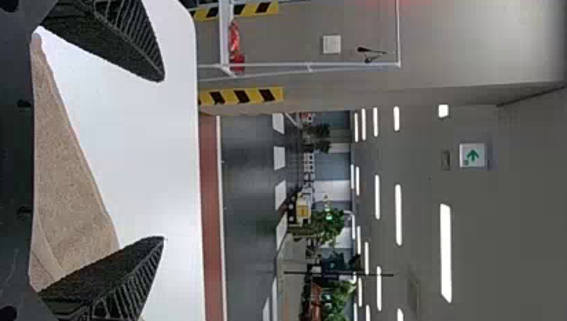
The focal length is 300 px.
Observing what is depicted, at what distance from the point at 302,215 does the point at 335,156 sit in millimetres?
2012

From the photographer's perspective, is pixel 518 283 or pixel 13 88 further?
pixel 518 283

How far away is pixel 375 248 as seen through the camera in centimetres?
803.2

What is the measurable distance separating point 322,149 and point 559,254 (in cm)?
688.8

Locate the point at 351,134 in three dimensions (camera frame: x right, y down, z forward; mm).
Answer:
(2010, -771, 8795)

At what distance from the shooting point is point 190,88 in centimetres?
62.9

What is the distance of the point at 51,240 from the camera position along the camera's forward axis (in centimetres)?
28.8

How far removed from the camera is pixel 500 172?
9.140 ft

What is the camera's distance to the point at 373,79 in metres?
2.101

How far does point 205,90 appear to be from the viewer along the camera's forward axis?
7.461 feet

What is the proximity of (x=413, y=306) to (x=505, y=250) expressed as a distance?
342.2cm

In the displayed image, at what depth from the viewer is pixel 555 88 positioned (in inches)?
81.49

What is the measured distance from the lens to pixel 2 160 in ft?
0.332

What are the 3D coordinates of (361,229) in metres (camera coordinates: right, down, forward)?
(2.146, 1.901, 8.227)

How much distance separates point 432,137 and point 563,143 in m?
2.450

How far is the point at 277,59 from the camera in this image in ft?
7.267

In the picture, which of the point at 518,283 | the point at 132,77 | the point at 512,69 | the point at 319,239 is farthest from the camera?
the point at 319,239

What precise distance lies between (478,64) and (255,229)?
12.590 feet

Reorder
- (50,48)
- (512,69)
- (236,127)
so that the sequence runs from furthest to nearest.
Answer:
(236,127)
(512,69)
(50,48)

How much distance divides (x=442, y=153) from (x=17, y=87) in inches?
179.95

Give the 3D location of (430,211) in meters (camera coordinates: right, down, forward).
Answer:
(2.291, 0.797, 4.640)

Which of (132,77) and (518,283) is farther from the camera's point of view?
(518,283)

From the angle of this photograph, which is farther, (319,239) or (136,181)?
(319,239)
